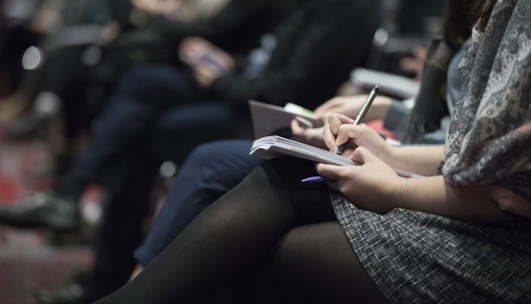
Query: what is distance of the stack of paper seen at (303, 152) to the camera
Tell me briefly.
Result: 5.5 ft or so.
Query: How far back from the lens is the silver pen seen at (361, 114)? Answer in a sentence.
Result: I'd say 6.1 ft.
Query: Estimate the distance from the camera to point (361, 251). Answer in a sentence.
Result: The depth is 5.3 ft.
